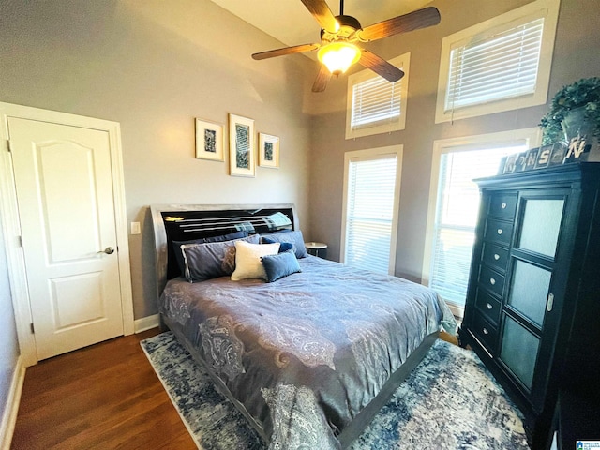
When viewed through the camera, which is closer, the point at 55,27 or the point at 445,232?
the point at 55,27

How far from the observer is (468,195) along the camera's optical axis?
2697 millimetres

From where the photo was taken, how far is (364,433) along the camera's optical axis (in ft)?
4.96

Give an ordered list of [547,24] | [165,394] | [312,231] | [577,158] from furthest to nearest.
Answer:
[312,231], [547,24], [165,394], [577,158]

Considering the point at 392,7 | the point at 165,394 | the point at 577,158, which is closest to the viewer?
the point at 577,158

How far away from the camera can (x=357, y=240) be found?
379 centimetres

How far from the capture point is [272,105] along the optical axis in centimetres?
351

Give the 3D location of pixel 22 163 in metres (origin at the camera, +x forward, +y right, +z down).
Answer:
(1.92, -2.21, -0.49)

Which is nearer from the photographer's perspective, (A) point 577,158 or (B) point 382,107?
(A) point 577,158

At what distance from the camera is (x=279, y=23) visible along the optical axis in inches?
122

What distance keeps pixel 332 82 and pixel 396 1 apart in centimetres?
126

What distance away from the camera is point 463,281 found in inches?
109

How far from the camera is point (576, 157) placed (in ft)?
4.68

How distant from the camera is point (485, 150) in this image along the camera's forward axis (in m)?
2.55

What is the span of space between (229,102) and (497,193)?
9.96ft

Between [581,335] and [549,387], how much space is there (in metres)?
0.35

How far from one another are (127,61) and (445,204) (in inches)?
145

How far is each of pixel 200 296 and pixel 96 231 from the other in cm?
127

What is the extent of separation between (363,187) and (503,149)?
165cm

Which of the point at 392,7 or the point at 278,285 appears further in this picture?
the point at 392,7

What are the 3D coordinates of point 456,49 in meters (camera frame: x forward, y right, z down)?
(2.64, 1.71, -1.93)

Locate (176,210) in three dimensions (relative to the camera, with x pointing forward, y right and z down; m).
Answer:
(2.68, -1.37, -0.16)

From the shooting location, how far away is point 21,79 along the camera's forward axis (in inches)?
73.1
